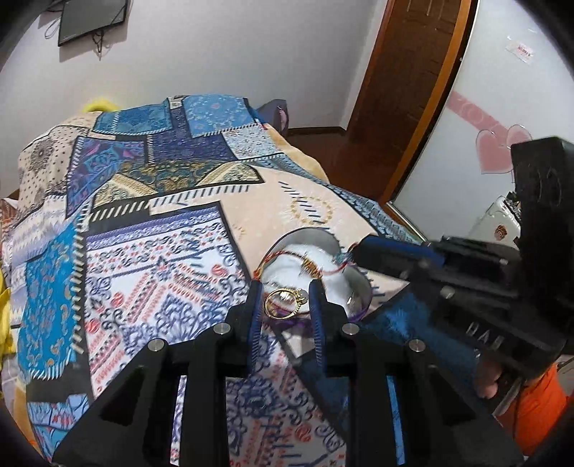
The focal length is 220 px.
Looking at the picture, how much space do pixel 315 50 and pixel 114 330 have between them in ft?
6.089

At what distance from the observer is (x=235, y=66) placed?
1077mm

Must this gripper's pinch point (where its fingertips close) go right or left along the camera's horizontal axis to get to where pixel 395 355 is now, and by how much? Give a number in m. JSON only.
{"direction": "right", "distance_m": 0.038}

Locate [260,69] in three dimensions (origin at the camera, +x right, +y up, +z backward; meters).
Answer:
(-0.182, 1.084, -1.187)

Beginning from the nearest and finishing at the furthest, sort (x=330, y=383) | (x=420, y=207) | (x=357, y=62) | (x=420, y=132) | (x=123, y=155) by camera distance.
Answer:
(x=330, y=383)
(x=123, y=155)
(x=420, y=132)
(x=420, y=207)
(x=357, y=62)

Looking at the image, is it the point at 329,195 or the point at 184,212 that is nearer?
the point at 184,212

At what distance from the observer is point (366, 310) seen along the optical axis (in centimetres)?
15.8

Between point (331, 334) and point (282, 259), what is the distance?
11.4cm

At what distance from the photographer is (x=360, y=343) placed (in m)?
0.069

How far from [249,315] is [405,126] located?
1873mm

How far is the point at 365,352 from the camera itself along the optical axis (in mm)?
64

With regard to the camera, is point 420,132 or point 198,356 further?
point 420,132

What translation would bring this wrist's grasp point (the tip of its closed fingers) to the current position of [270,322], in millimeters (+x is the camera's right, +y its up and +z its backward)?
(-15, -43, -47)

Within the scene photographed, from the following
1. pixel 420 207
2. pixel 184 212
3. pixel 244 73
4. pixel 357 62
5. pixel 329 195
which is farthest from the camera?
pixel 357 62

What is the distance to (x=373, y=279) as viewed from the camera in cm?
21.5

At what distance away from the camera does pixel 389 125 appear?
1578 millimetres

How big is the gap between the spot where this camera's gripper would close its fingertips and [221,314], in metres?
0.082

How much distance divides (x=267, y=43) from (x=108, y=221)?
1.477 meters

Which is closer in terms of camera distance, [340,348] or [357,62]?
[340,348]

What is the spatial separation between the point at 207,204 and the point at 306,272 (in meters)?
0.141

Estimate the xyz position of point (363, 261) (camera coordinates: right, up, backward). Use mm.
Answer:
(48, -19, -133)

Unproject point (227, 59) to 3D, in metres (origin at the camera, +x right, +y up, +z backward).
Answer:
(-0.367, 1.050, -1.011)

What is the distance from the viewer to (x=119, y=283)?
163mm

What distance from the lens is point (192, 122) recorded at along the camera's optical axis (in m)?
0.535

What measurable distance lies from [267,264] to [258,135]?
1.645 feet

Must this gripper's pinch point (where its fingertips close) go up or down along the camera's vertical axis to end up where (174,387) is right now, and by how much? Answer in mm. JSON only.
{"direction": "down", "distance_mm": 20}

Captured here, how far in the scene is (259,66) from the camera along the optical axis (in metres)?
1.162
